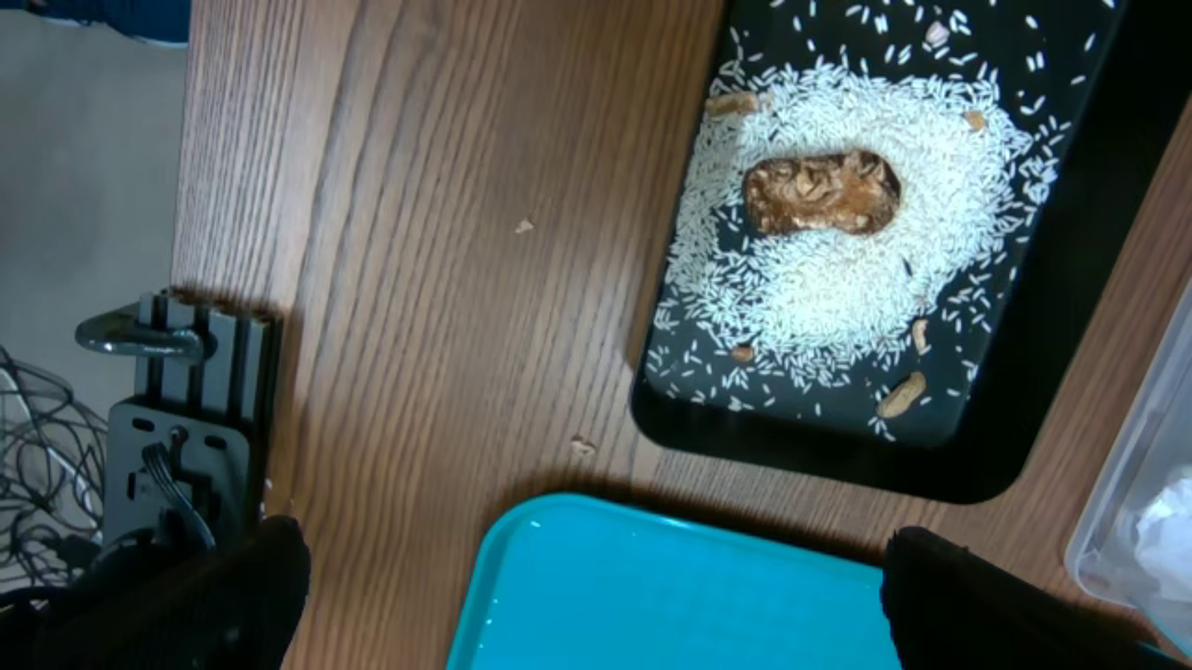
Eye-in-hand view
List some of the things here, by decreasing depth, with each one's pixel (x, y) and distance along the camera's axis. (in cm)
1. turquoise plastic tray: [559, 581]; 34.1 cm
2. clear plastic container: [1151, 449]; 30.4 cm
3. white rice: [809, 306]; 29.3 cm
4. brown peanut-shaped object: [853, 192]; 26.2 cm
5. black baking tray: [1140, 86]; 25.6 cm

